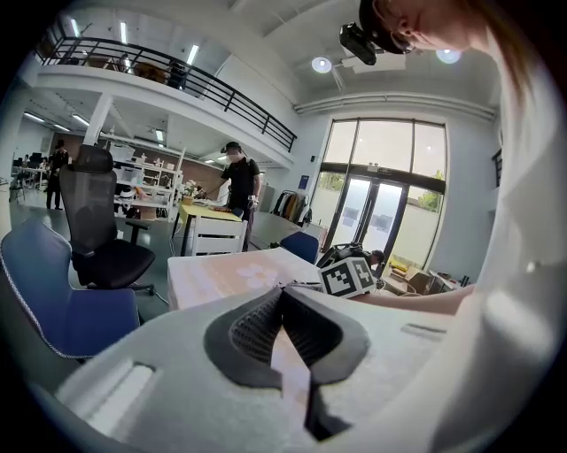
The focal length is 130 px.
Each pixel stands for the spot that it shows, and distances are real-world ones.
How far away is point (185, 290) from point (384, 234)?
384.0cm

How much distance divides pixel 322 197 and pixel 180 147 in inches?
257.25

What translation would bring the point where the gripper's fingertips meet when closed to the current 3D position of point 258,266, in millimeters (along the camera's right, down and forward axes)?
(-123, 156, 501)

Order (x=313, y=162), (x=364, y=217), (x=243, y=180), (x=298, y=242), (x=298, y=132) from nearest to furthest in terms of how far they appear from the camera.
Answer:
(x=298, y=242) < (x=243, y=180) < (x=364, y=217) < (x=313, y=162) < (x=298, y=132)

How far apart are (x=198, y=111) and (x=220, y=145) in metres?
2.032

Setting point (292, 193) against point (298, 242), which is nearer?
point (298, 242)

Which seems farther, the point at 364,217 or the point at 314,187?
the point at 314,187

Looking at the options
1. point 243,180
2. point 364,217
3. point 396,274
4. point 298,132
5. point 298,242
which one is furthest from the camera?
point 298,132

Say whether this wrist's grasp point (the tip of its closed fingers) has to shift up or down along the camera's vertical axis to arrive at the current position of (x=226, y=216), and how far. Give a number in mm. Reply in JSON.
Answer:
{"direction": "up", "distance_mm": 132}

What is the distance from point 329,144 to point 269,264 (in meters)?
4.757

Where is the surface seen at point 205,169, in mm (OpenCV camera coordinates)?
(-4235, -2962, 6536)

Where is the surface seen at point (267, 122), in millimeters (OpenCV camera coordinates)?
(-457, -3174, 3631)

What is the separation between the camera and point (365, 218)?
3226 mm

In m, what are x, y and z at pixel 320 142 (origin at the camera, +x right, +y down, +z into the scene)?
(1.255, -2.664, 3.974)

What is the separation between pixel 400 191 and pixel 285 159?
11.873ft

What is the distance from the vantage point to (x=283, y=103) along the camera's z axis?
151.18 inches

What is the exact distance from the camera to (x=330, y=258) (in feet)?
6.433

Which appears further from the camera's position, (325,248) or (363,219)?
(325,248)

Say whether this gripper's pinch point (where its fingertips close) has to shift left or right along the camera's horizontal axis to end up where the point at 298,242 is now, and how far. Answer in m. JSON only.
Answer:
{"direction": "right", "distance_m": 0.154}

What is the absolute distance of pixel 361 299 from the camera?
19.6 centimetres

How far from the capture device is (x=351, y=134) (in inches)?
140.02

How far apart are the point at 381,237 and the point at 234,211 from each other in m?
3.418

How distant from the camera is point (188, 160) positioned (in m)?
5.699

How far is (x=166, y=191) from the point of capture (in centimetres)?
232.8

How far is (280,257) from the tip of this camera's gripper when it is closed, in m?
0.712

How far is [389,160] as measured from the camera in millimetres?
2847

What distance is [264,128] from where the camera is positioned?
361.3cm
